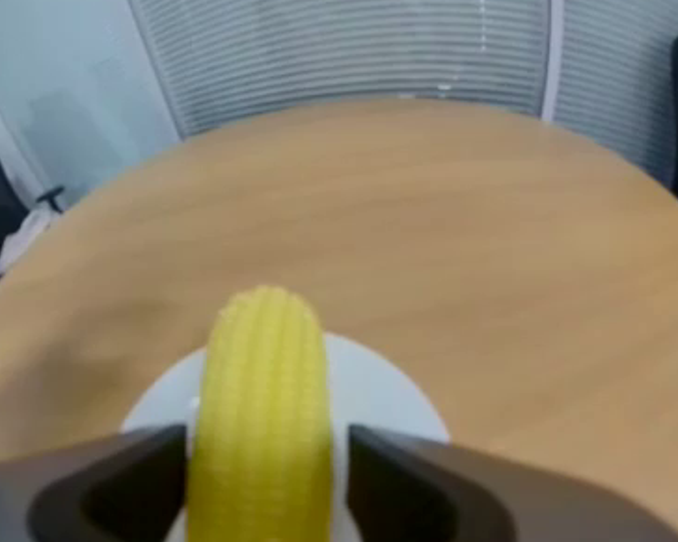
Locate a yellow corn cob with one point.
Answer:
(256,513)

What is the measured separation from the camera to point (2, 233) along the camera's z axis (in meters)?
0.779

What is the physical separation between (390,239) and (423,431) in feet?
0.472

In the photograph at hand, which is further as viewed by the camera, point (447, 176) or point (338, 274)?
point (447, 176)

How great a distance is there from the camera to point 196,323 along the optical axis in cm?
16.3

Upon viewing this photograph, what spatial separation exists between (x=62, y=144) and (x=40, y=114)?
187mm

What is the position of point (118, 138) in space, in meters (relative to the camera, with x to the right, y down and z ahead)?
(-0.838, -0.562, 0.841)

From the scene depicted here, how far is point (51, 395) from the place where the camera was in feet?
0.361

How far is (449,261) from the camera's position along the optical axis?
20.3cm

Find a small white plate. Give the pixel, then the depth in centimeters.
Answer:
(397, 382), 13.1 centimeters

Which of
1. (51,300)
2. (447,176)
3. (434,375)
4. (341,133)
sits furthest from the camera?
(341,133)

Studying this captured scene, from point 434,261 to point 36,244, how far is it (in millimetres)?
560

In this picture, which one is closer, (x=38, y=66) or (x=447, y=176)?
(x=447, y=176)

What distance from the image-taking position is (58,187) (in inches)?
35.67

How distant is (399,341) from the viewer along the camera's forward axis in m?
0.154

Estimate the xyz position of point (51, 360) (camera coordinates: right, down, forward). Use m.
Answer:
(-0.209, 0.066, 0.131)

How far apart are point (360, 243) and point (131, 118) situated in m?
1.089

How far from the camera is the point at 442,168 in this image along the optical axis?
1.053ft

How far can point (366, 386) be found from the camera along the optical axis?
0.423 feet
